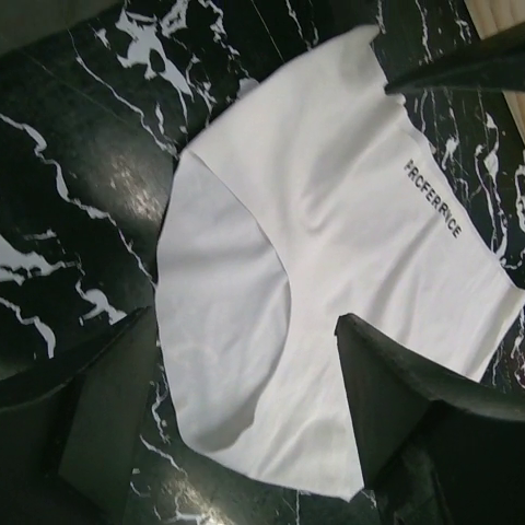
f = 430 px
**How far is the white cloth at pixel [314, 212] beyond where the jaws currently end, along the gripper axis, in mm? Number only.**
94

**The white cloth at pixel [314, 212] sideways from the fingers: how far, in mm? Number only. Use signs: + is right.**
35

